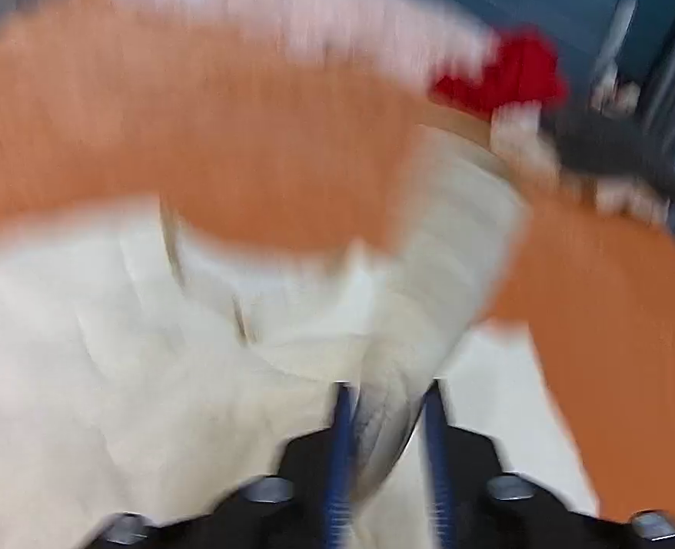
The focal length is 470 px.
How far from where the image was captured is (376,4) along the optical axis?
1122 mm

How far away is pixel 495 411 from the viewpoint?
14.43 inches

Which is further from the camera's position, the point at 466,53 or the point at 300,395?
the point at 466,53

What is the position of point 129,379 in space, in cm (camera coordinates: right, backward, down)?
(-13.8, -28.8, 6.8)

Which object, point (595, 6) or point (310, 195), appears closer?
point (310, 195)

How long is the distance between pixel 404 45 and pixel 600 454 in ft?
3.566

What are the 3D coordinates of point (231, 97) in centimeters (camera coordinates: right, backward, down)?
(-17.2, -70.9, -27.9)

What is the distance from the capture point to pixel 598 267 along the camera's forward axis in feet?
2.386

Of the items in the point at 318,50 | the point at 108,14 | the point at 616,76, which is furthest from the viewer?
the point at 616,76

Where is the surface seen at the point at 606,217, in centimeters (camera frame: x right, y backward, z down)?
(60.8, -95.6, -13.2)

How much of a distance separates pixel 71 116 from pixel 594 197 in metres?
1.039

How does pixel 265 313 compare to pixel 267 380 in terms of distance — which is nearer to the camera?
pixel 267 380

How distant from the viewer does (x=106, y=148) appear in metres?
0.492

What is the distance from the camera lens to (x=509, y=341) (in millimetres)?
450

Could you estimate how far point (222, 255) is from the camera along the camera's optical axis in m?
0.415

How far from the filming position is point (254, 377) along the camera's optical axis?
0.330 metres

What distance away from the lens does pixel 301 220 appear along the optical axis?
52.1cm

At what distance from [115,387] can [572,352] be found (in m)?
0.486

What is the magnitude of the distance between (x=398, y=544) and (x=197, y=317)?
0.213 m

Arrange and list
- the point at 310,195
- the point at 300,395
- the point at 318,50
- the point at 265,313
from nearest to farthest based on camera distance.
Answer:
the point at 300,395 < the point at 265,313 < the point at 310,195 < the point at 318,50

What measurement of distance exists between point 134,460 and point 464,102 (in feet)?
3.687

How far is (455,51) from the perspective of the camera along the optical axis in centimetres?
119.9

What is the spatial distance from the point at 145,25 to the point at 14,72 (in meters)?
0.387
